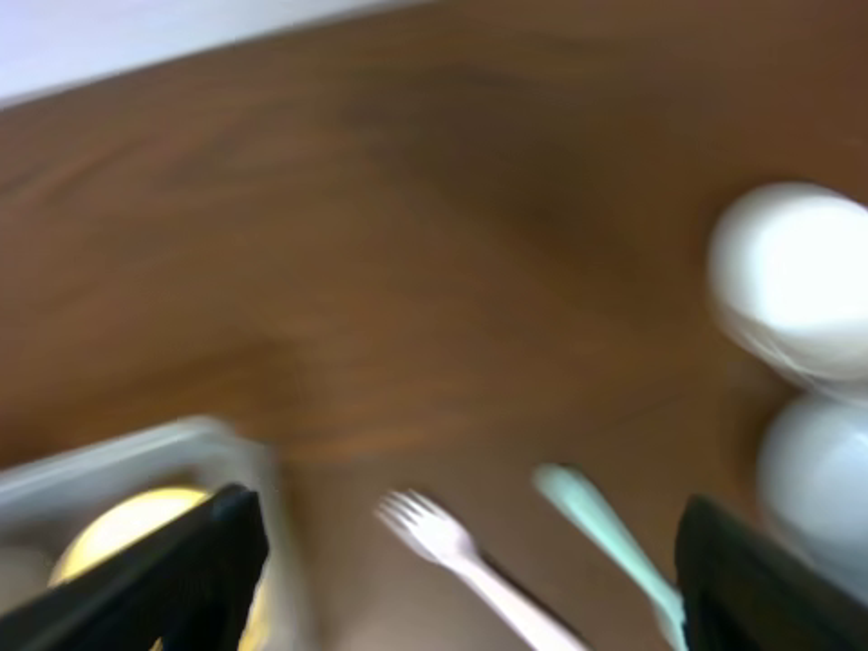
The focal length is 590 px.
With fingertips that can travel 0.1 metres in a straight line, would the gripper fail to reach the white fork at pixel (x=427, y=530)?
Yes
If the goal is to move the gripper away from the pale blue-green spoon at pixel (x=565, y=487), is the correct sideways direction left or right?
left
